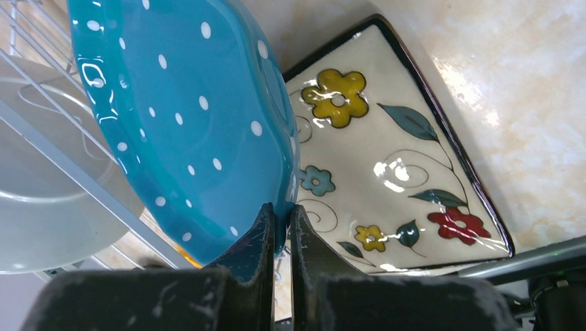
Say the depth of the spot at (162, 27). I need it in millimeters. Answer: 160 mm
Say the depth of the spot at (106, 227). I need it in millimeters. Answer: 243 mm
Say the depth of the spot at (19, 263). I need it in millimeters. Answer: 198 mm
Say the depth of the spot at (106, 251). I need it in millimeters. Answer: 694 mm
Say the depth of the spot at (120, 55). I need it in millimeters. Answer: 198 mm
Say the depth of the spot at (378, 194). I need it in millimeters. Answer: 255 mm
